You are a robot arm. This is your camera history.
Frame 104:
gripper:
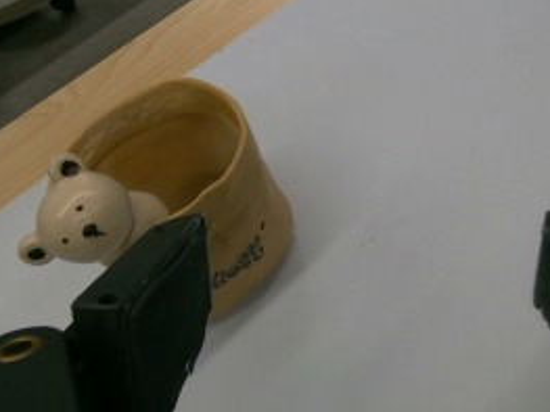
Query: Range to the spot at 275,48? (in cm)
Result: 30.4 cm
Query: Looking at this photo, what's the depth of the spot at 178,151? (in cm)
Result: 21.6 cm
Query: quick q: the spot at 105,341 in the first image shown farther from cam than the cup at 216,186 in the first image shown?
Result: No
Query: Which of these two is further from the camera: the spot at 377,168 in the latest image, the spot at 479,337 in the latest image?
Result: The spot at 377,168 in the latest image
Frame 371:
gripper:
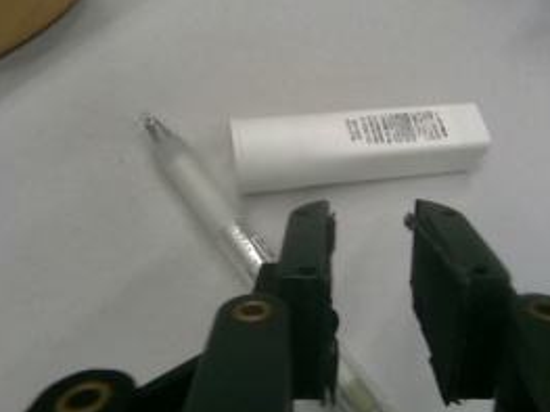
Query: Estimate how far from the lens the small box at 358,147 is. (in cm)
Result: 14.3 cm
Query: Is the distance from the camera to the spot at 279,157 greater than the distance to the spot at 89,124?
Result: No
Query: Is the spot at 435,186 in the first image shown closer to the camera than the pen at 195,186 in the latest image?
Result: No
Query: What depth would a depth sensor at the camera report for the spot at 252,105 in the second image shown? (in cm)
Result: 17.6 cm
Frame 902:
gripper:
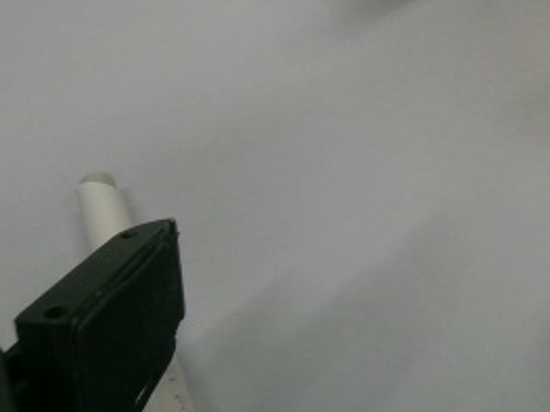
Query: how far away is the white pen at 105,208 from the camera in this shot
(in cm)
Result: 13.7 cm
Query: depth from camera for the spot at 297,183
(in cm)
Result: 15.4 cm
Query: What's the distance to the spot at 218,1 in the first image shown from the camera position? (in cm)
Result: 38.1 cm
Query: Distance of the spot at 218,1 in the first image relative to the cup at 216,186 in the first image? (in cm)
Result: 27.5 cm
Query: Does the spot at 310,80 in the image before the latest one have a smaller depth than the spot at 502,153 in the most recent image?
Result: No
